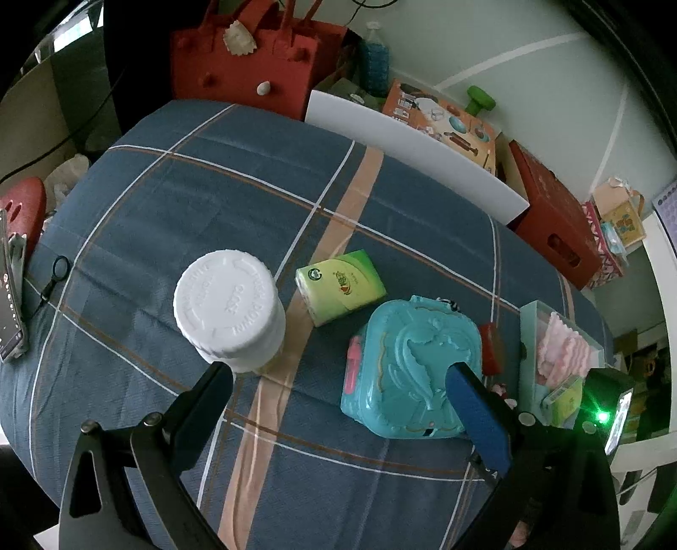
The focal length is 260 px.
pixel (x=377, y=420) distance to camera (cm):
12.3
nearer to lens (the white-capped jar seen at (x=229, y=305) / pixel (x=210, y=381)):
pixel (x=210, y=381)
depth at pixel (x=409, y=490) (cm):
17.6
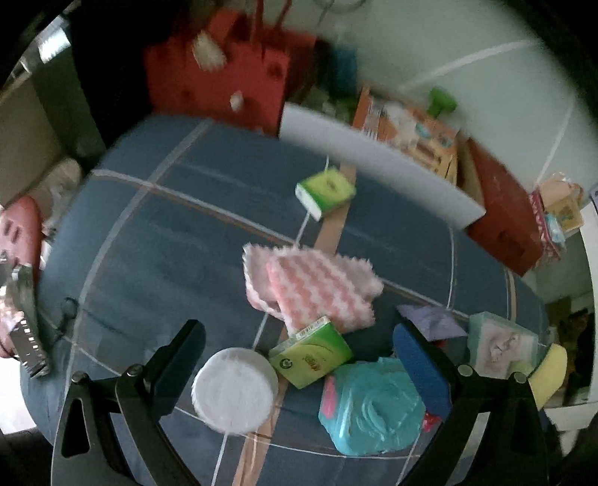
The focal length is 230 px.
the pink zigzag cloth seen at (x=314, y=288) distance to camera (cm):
20.7
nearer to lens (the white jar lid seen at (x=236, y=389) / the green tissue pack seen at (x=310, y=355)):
white jar lid
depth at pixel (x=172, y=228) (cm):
22.8
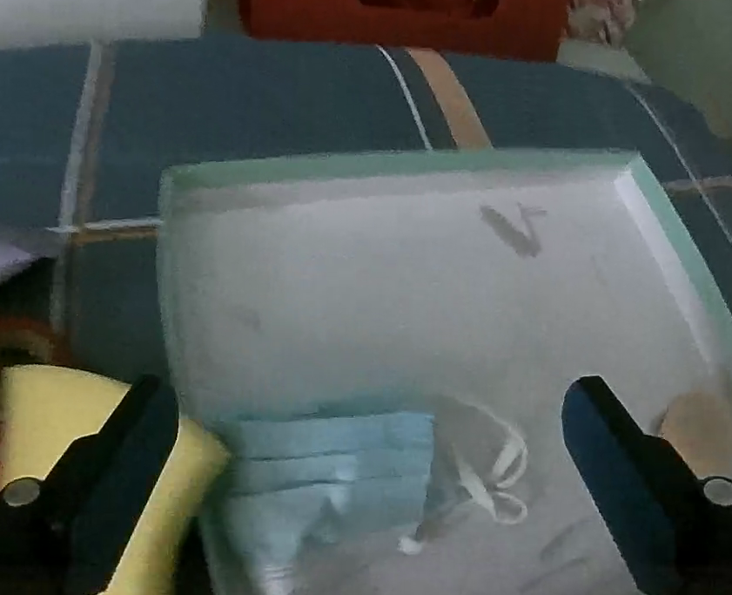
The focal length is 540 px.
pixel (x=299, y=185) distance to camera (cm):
25.2
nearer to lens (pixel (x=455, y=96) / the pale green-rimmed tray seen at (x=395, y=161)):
pale green-rimmed tray seen at (x=395, y=161)
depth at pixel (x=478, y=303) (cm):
26.3
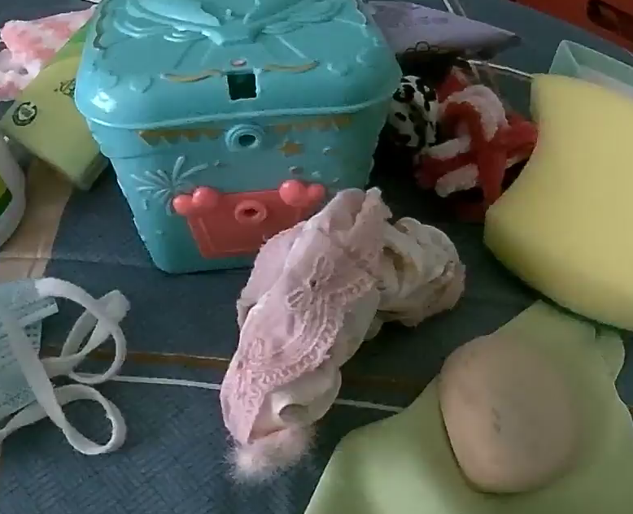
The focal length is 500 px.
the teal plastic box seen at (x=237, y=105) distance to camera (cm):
11.0
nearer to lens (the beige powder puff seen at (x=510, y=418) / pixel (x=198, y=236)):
beige powder puff seen at (x=510, y=418)
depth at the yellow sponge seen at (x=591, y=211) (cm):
15.8
